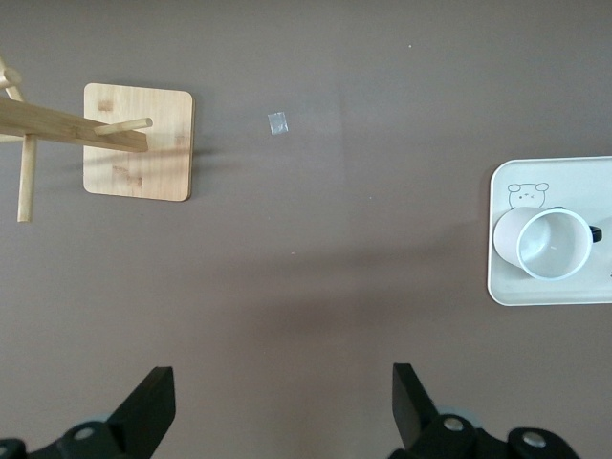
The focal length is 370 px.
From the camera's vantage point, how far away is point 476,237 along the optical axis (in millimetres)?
558

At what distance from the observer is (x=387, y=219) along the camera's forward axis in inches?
22.00

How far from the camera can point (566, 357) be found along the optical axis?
1.896 ft

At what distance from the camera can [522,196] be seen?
54.5cm

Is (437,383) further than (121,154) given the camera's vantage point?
Yes

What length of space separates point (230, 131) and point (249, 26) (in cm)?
15.0

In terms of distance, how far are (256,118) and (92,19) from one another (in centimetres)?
27.7

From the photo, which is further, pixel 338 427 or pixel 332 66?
pixel 338 427

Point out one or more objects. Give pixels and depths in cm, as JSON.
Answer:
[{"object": "table", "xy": [282, 402], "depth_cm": 60.6}]

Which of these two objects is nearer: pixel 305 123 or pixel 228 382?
pixel 305 123

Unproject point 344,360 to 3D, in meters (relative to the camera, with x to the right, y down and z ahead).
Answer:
(0.057, 0.204, 0.592)

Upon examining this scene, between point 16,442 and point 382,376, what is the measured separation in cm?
55.8

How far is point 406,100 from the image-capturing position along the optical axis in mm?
534

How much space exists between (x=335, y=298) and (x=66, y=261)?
0.432 metres

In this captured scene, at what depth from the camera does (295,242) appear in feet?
1.865

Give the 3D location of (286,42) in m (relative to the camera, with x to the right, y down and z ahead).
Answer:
(-0.032, -0.274, 0.529)

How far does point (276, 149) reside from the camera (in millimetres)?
550

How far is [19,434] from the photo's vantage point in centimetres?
63.1
